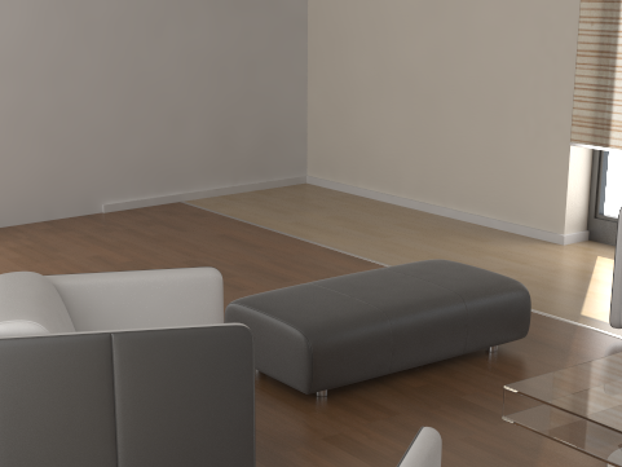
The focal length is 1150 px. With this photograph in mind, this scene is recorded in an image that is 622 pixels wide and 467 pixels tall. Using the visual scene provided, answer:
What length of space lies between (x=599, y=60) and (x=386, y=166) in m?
2.10

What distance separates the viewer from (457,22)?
8006 millimetres

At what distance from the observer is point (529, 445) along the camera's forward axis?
14.4 ft

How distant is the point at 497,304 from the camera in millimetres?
5277

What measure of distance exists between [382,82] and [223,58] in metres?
1.23

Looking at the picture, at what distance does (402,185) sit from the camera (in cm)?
866

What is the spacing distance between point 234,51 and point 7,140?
1.98m

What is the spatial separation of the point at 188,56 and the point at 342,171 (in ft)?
5.02

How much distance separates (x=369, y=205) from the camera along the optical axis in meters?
8.71

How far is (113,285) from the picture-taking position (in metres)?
4.28

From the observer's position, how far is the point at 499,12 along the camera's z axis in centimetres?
769

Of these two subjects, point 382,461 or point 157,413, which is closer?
point 157,413

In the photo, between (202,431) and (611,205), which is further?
(611,205)

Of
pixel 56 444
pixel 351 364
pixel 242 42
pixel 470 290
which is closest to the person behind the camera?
pixel 56 444

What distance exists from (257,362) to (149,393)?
1.36 metres

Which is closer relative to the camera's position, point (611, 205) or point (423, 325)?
point (423, 325)

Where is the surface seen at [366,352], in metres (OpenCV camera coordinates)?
(0.23, 0.50, 4.84)

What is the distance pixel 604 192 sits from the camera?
24.7ft

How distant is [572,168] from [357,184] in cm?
209

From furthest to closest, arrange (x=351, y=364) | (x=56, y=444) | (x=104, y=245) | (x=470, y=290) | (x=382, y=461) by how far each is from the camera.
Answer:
(x=104, y=245), (x=470, y=290), (x=351, y=364), (x=382, y=461), (x=56, y=444)

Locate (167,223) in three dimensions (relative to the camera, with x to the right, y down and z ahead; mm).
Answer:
(-1021, -75, 8131)

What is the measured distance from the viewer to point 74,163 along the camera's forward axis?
8.27 metres

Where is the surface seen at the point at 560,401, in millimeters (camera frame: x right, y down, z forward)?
(856, 582, 4033)
